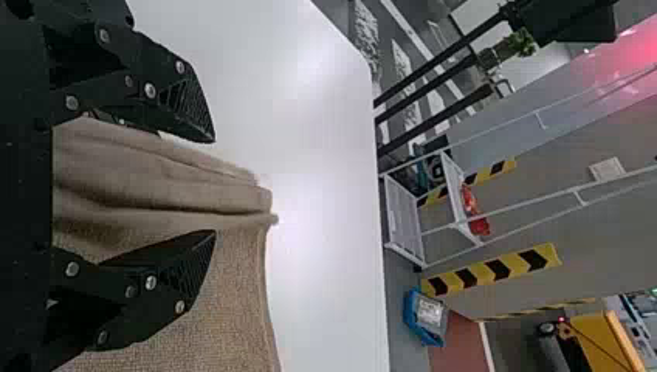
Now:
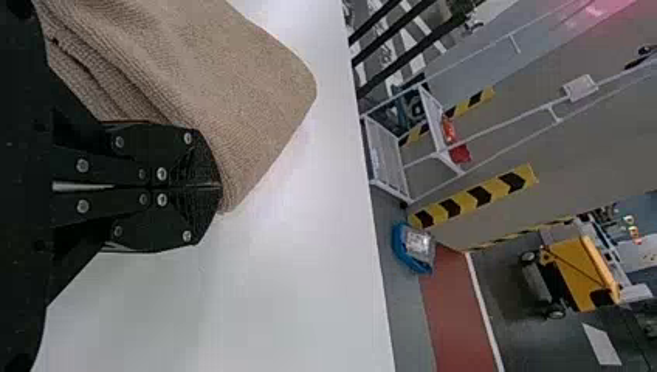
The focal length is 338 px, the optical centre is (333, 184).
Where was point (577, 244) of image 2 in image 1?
[600, 318]
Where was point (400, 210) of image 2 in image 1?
[414, 274]
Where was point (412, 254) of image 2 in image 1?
[423, 325]
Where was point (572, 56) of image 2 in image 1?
[599, 138]
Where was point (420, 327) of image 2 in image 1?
out of view
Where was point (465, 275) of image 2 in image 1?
[478, 347]
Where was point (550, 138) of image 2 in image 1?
[575, 220]
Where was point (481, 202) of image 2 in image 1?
[498, 276]
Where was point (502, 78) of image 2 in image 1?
[526, 150]
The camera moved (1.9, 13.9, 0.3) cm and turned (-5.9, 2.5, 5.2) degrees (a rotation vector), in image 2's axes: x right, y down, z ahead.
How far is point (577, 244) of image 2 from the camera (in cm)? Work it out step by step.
Same point in image 1: (600, 318)
Lens distortion: small
Corrected for the turn = (600, 318) rotated by (5.9, -2.5, -5.2) degrees = (578, 253)
Disparity in y = 253 - 244 = 9 px, too small to triangulate
Depth: about 362.7 cm
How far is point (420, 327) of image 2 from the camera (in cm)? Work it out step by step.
Same point in image 1: out of view, so can't triangulate
Depth: about 194.3 cm
